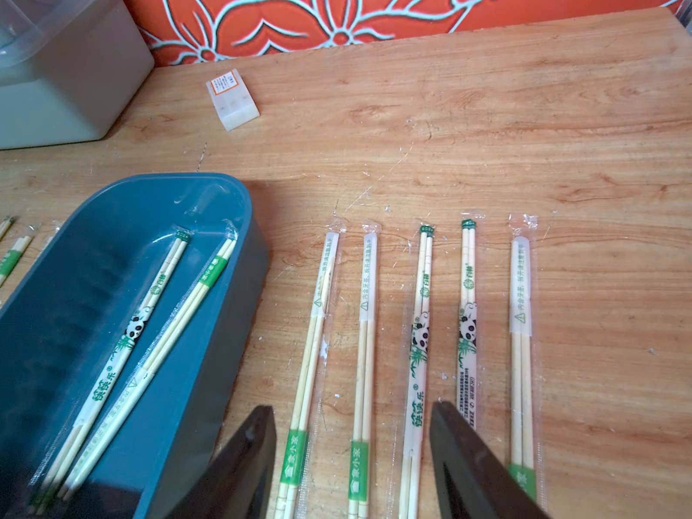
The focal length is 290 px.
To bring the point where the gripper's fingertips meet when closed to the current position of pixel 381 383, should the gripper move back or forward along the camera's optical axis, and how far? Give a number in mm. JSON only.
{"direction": "forward", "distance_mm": 107}

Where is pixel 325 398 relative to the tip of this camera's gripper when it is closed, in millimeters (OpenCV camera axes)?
(-17, 42, 109)

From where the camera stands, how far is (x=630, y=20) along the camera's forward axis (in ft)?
1.126

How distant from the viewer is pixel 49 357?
0.763 feet

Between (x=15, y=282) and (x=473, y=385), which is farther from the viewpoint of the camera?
(x=15, y=282)

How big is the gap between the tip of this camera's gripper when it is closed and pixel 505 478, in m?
0.046

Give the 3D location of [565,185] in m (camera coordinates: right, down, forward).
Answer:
(0.194, -0.061, 0.251)

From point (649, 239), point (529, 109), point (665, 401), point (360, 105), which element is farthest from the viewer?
point (360, 105)

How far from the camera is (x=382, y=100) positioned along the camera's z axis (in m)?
0.354

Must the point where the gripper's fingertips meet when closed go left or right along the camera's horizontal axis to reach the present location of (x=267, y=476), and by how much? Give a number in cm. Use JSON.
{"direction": "left", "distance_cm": 2.7}

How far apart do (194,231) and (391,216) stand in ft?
0.635

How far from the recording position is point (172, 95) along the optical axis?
0.446 meters

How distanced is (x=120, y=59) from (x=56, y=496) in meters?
0.498

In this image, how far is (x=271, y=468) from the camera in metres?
0.095

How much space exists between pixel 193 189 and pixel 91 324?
13.9 centimetres

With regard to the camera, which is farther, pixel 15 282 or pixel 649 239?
pixel 15 282

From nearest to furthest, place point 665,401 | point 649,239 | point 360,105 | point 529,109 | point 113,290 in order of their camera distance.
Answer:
point 665,401
point 649,239
point 113,290
point 529,109
point 360,105

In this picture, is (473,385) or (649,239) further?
(649,239)

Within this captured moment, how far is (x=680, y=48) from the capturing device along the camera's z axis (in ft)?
1.002

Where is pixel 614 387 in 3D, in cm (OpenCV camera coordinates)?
(16.7, 7.4, 17.8)

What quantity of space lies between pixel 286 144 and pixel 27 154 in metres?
0.409

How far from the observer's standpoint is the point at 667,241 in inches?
8.37

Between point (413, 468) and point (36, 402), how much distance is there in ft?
0.902

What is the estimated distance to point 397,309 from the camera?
22.6 centimetres

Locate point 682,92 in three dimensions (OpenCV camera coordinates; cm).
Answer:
(33.4, -15.4, 27.6)

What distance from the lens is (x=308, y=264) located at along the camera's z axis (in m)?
0.259

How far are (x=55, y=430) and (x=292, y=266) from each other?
20.5 cm
